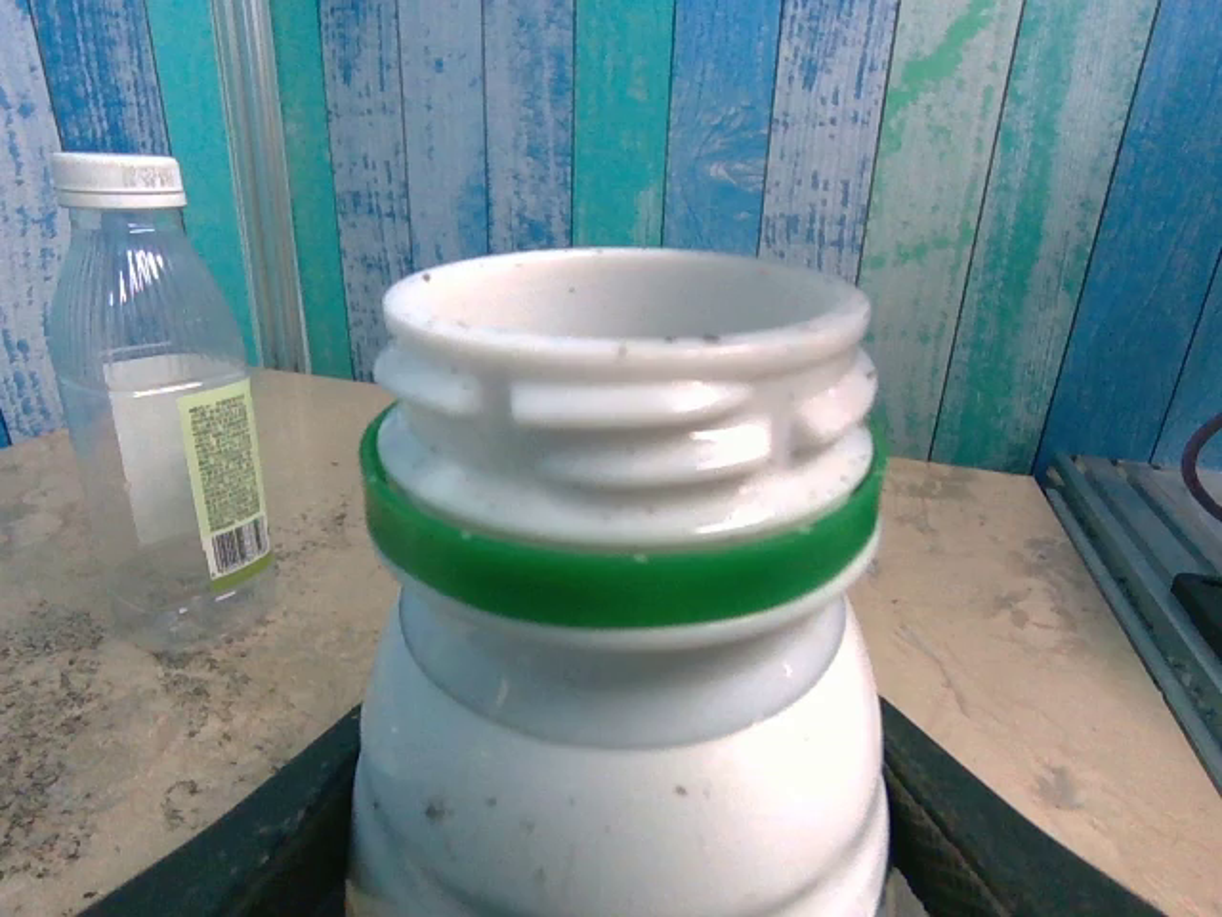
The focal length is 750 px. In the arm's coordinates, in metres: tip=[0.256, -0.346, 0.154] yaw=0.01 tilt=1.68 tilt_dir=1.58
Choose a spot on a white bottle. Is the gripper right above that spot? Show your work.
White bottle: at (611, 767)
Where the gripper would land: below the picture
Error right in the picture ≈ -0.001 m
Error up in the picture ≈ -0.034 m (as if seen from straight overhead; perspective puts the point's pixel above the landing spot)
Picture right, in the arm's axes = (cos(yaw), sin(yaw)) = (cos(0.01), sin(0.01)) = (1.000, 0.010)
Picture up, in the arm's axes = (-sin(yaw), cos(yaw)) = (-0.010, 1.000)
Move = error right * picture right + error up * picture up = -0.001 * (1.000, 0.010) + (-0.034) * (-0.010, 1.000) = (-0.001, -0.034) m
Goal = tip + move = (0.256, -0.346) + (-0.001, -0.034) = (0.255, -0.380) m
Length of the move = sqrt((-0.001)^2 + (-0.034)^2) = 0.034 m
Lined up (within 0.02 m)? 0.034 >= 0.02, so no
